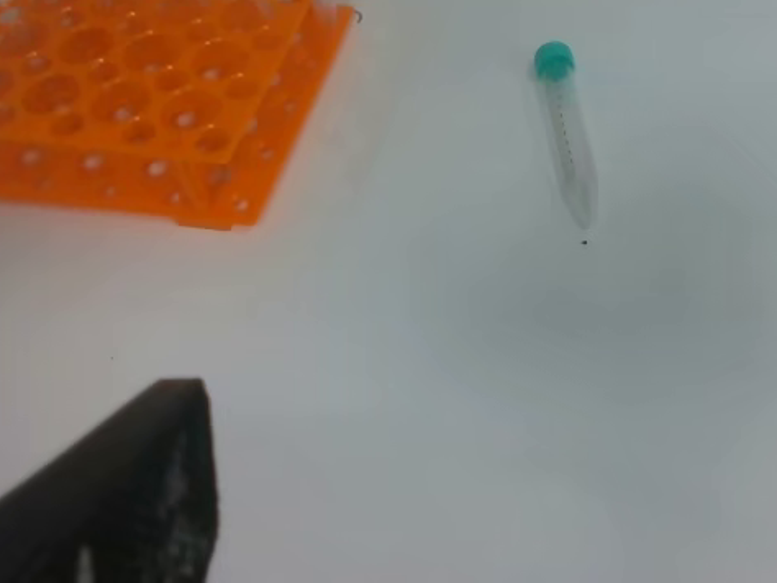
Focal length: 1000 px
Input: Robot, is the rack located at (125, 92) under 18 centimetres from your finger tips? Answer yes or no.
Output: No
